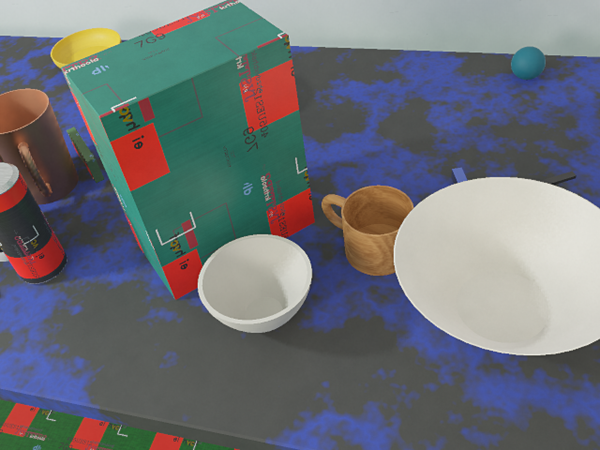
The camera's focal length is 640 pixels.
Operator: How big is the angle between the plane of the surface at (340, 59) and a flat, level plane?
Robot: approx. 0°
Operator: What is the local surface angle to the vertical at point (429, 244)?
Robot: approx. 39°
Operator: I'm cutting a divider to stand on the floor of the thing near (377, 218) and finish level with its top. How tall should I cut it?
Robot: approx. 2.2 inches
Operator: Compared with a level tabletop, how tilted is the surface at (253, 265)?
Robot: approx. 60°
